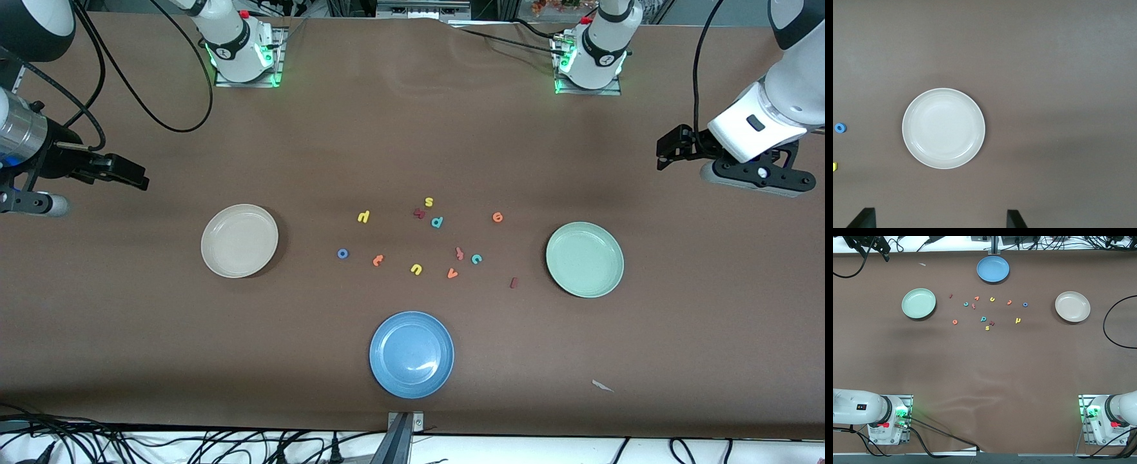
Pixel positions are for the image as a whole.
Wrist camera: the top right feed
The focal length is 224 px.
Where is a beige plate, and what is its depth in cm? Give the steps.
Pixel: (943, 128)
Edge pixels: (902, 128), (985, 128)
Size in the image = 985 - 902 = 83 px
Physical size: about 20.1 cm
Depth = focal length * physical size / size in the image = 224 * 20.1 / 83 = 54.2 cm
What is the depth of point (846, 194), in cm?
60.7
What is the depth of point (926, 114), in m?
0.545
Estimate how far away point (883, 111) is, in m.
0.552
